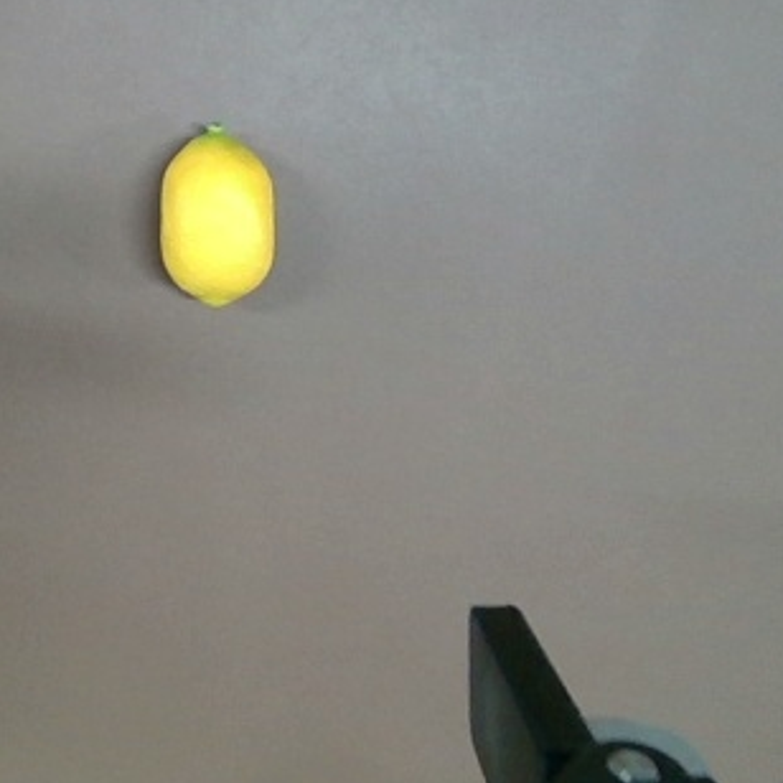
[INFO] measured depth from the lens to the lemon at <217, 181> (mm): 485
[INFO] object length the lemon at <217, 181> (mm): 93
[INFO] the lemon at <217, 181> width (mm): 56
